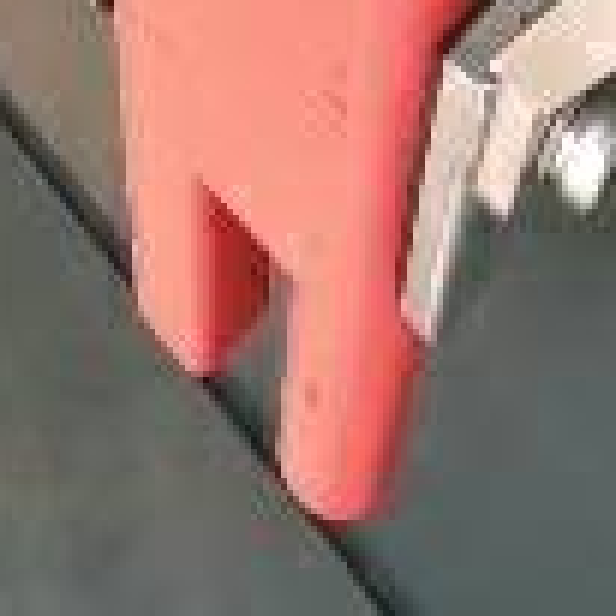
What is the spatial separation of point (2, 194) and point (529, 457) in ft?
0.876

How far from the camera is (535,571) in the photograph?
1.214ft

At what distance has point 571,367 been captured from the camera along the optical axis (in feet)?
1.166

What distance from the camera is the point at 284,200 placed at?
142 millimetres

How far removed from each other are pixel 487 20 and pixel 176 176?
70 millimetres

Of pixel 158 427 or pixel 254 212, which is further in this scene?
pixel 158 427

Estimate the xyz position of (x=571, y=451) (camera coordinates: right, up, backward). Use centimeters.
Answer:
(9.8, -4.0, -35.8)

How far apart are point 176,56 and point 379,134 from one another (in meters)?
0.041

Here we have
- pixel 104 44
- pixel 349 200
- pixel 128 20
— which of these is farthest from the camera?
pixel 104 44

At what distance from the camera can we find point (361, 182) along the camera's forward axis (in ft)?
0.415

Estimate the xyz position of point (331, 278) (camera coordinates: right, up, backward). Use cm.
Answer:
(0.3, 0.3, -14.3)

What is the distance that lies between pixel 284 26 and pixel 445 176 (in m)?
0.026

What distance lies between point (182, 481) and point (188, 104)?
10.79 inches

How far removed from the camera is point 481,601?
0.382 metres

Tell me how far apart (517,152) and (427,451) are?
0.286 m

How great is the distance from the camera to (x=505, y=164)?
0.357 feet

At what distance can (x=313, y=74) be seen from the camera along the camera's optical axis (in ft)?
0.404

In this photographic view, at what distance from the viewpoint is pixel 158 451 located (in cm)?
41.2

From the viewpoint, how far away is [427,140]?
119 mm

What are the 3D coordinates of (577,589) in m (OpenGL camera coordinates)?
(0.101, -0.080, -0.363)

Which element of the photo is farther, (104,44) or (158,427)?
(104,44)

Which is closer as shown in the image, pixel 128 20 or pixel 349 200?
pixel 349 200

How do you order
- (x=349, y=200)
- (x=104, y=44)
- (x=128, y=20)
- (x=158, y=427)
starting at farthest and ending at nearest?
(x=104, y=44), (x=158, y=427), (x=128, y=20), (x=349, y=200)
